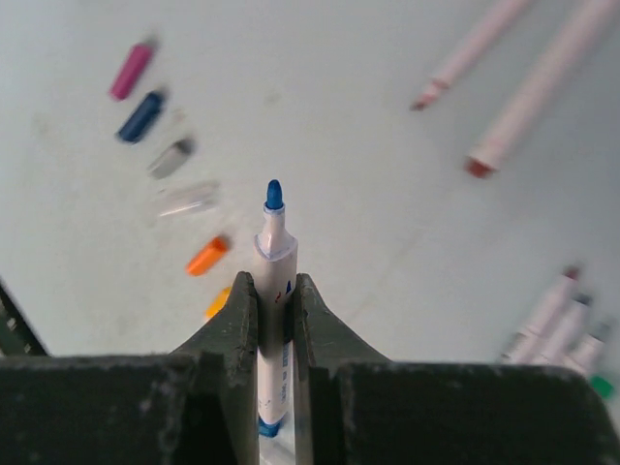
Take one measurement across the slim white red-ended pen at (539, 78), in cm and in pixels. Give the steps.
Actual size ≈ 1.3 cm
Opposite edges: (530, 71), (554, 90)
Size in the image = √((554 - 530)² + (90 - 71)²) = 31 px
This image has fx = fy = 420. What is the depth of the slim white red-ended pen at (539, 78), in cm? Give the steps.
Distance from the camera = focal length × actual size / size in the image = 420 × 1.3 / 31 = 17.6 cm
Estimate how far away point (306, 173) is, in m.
0.238
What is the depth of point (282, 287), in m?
0.116
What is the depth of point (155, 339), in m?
0.318
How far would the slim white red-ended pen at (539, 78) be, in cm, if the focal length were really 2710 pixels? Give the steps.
Distance from the camera = focal length × actual size / size in the image = 2710 × 1.3 / 31 = 113.6 cm
